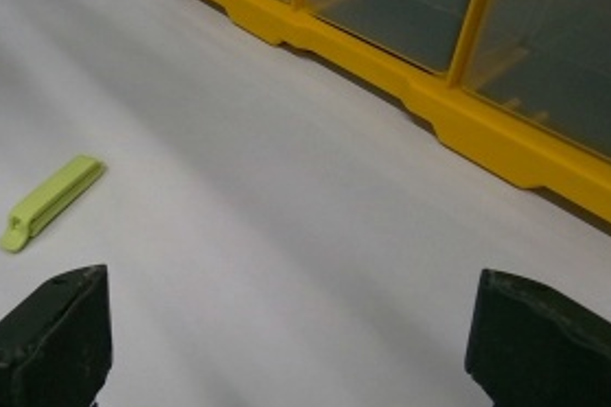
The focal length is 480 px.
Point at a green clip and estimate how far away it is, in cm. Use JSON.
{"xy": [31, 215], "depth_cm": 22.3}
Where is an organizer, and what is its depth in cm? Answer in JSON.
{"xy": [555, 79], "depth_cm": 20.7}
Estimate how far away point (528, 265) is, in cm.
20.2
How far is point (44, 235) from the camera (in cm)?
23.1
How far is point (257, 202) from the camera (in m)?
0.236
